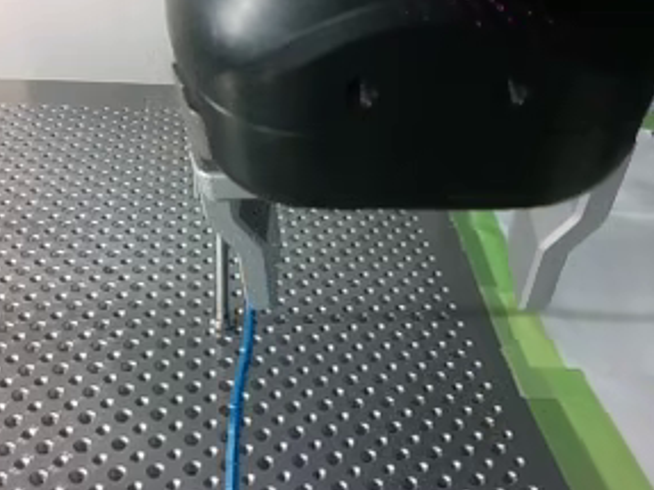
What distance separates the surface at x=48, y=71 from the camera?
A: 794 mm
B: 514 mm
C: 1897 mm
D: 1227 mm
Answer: A
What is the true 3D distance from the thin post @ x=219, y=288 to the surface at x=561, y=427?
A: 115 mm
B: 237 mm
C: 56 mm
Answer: B
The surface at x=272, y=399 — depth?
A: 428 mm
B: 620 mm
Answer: A
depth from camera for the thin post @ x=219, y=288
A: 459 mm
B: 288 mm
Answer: A
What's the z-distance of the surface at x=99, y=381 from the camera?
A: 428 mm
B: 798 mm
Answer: A
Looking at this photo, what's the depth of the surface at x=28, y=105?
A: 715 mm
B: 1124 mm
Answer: A
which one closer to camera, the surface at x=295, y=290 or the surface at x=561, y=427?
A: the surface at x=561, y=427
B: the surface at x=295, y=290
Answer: A
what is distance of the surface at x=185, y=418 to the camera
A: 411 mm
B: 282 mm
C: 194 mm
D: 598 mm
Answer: A
